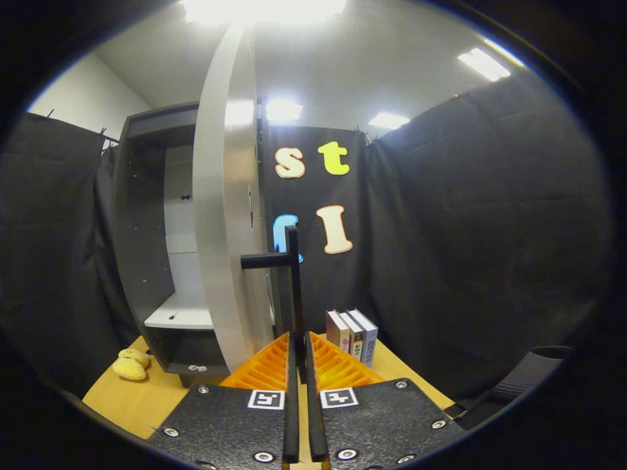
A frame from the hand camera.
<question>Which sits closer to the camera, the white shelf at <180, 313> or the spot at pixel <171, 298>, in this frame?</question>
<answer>the white shelf at <180, 313></answer>
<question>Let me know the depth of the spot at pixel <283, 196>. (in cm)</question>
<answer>about 121.7 cm</answer>
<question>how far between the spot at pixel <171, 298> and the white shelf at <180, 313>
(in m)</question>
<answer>about 0.145 m</answer>
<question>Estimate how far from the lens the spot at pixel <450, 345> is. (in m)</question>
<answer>about 0.681 m</answer>
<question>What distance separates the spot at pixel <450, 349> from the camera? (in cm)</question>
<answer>about 67.2 cm</answer>
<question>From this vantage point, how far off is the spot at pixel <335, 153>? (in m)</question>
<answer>about 1.333 m</answer>
